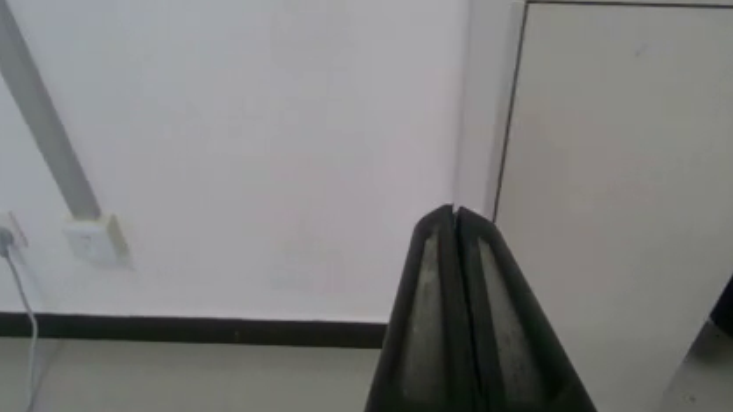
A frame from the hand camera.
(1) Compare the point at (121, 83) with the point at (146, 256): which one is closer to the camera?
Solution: point at (121, 83)
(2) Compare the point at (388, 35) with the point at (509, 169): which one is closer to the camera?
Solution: point at (509, 169)
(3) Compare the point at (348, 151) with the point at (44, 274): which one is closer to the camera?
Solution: point at (348, 151)
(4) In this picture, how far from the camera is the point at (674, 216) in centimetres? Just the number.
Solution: 44.9
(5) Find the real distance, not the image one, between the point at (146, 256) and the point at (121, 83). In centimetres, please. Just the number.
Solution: 28.9
